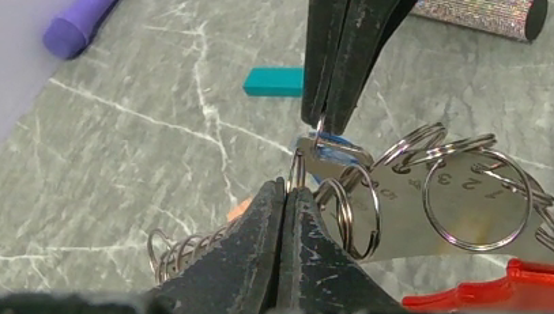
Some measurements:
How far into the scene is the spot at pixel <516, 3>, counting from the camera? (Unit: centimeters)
44.0 centimeters
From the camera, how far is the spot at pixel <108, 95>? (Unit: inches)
25.8 inches
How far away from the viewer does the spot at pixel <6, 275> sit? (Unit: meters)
0.544 meters
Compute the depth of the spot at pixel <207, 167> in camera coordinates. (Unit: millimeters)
520 millimeters
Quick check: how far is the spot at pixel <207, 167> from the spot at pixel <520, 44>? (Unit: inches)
11.1 inches
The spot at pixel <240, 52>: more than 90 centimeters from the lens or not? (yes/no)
No
